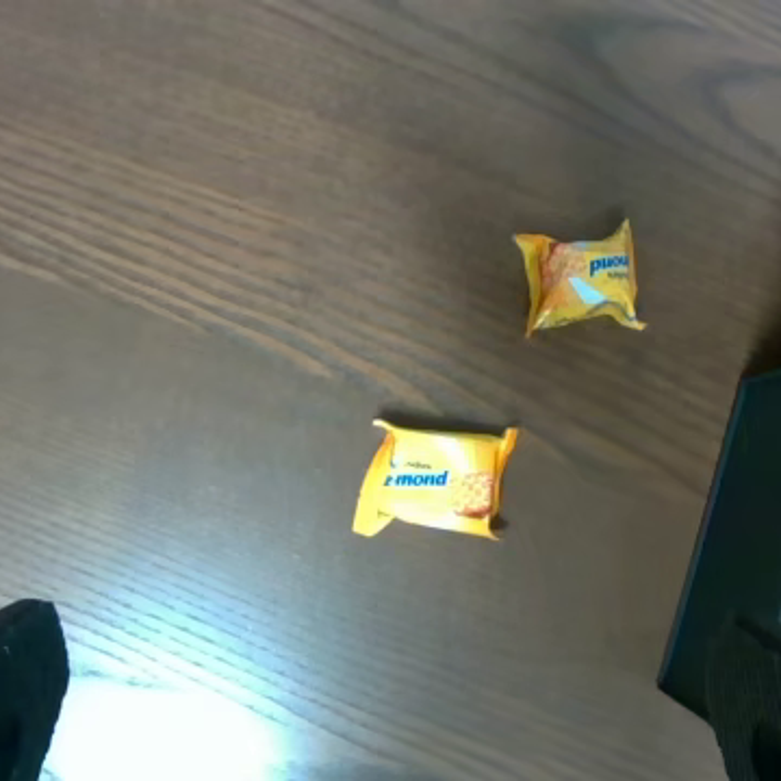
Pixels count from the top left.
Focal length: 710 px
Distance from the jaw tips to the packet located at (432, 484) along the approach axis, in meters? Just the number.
0.24
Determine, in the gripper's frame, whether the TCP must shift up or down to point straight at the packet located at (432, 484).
down
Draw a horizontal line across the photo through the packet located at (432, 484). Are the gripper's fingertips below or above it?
Below
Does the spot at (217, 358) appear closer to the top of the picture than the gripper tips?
Yes
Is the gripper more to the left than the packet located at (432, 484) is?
Yes
